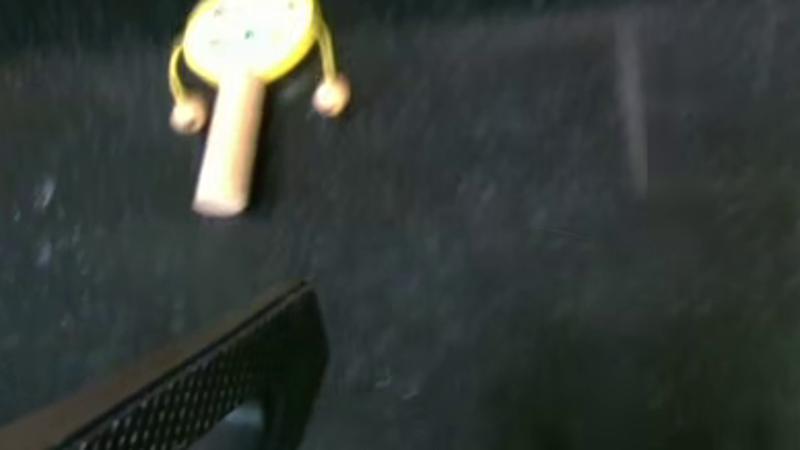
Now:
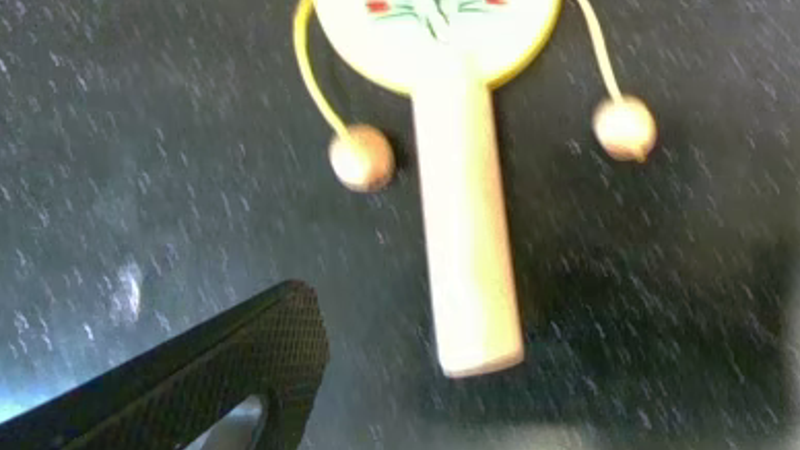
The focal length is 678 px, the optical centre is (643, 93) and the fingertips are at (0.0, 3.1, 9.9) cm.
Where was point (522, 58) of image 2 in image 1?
[283, 67]
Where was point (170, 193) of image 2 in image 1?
[84, 145]
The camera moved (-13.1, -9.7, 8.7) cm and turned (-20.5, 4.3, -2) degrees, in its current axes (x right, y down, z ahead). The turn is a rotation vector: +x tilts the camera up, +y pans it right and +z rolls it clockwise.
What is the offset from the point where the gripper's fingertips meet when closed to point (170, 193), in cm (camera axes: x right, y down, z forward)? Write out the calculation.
Same point in image 1: (84, 145)
Lens distortion: small
Without the rotation = (84, 145) rotated by (20.5, -4.3, 2) degrees = (-33, -132)
Parallax in y = -132 − 193 = -325 px
Pixels from centre = -132 − 93 = -225 px
Depth = (focal length × move down − pixels from centre × move ahead) ÷ parallax = (678 × (-9.7) − (-225) × 8.7) ÷ (-325) = (-6576.6 − (-1957.5)) ÷ (-325) = -4619.1 ÷ (-325) = 14.2 cm
Right of the camera = (x − centre x) × depth ÷ focal length = (170 − 643) × 14.2 ÷ 678 = -9.9 cm
Down from the camera = (y − centre y) × depth ÷ focal length = (193 − 93) × 14.2 ÷ 678 = 2.1 cm
Offset = (right, down, depth) − fingertips = (-9.9, 2.1, 14.2) − (0.0, 3.1, 9.9) = (-9.9, -1.0, 4.3) cm
Is that point where the fingertips would close? no
